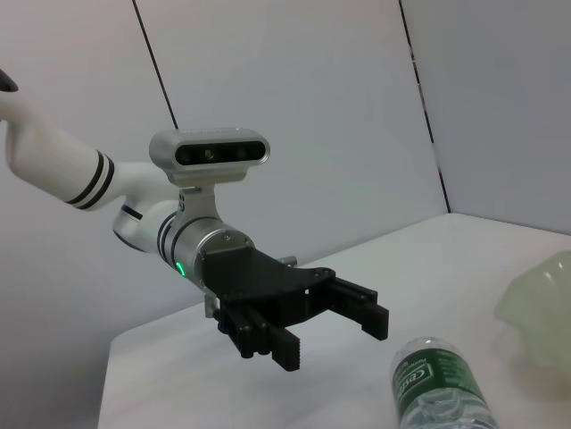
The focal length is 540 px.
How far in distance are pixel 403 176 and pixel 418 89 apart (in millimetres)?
149

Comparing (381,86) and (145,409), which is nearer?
(145,409)

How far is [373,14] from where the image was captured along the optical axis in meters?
0.89

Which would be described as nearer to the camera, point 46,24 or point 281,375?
point 281,375

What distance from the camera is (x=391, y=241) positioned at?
89.6 centimetres

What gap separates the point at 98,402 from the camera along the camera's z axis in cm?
87.4

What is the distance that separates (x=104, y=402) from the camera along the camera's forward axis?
0.62 meters

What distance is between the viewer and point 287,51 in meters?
0.87

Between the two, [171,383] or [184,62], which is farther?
[184,62]

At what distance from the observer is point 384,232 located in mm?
954

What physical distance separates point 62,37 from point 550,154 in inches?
27.25

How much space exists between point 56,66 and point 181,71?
0.18 metres

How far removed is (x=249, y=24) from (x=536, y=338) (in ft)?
2.10

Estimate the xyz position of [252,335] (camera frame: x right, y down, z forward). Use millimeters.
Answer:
(-25, 76, 344)

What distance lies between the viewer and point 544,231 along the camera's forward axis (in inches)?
29.06

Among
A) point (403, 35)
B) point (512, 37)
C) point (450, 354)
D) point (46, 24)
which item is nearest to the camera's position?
point (450, 354)

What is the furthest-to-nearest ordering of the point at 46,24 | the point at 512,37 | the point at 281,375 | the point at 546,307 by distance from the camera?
the point at 46,24 → the point at 512,37 → the point at 281,375 → the point at 546,307

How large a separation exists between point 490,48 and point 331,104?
26.4cm

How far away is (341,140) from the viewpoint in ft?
2.99

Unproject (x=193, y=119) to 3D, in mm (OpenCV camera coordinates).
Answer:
(-155, -152, 853)

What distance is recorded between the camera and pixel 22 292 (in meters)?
0.82

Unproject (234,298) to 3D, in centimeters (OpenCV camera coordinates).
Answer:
(-4.0, 5.7, 37.4)
